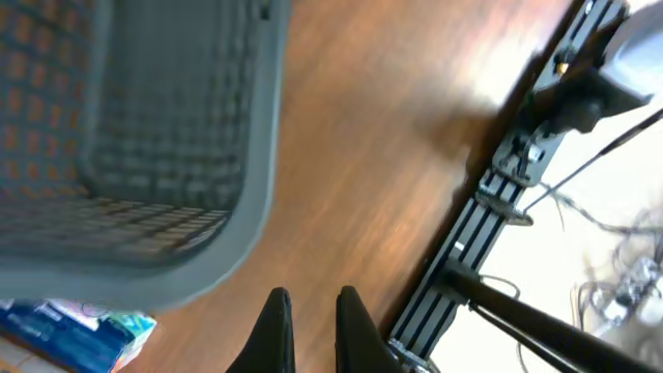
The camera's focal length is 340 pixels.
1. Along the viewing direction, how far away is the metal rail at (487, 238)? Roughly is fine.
around 0.44 m
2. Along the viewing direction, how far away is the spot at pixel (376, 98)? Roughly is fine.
around 0.45 m
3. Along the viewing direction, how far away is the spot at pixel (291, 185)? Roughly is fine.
around 0.45 m
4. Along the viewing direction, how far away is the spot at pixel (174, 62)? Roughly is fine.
around 0.43 m
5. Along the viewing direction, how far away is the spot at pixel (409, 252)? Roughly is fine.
around 0.45 m
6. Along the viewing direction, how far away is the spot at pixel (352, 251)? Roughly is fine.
around 0.45 m
